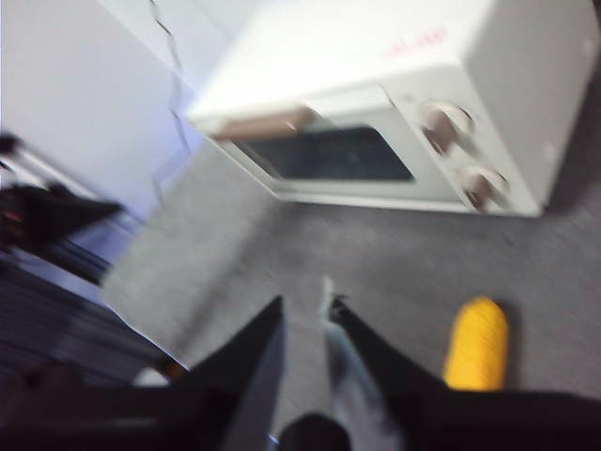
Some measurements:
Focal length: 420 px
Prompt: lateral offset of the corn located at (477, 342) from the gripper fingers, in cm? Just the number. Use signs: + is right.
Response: 13.0

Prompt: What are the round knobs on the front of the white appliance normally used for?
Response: They are turned to adjust settings such as heat or time.

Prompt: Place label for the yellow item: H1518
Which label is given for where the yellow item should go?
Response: H1518

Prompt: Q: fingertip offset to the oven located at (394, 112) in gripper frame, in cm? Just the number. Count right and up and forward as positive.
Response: (6.5, 3.6, 20.8)

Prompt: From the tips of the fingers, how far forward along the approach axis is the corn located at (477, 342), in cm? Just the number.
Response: 15.4

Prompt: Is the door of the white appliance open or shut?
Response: Shut

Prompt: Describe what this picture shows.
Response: A white toy-like toaster oven with brown knobs and a brown handle sits on a grey surface near a yellow, corn-like object, with a dark blurry gripper in the foreground.

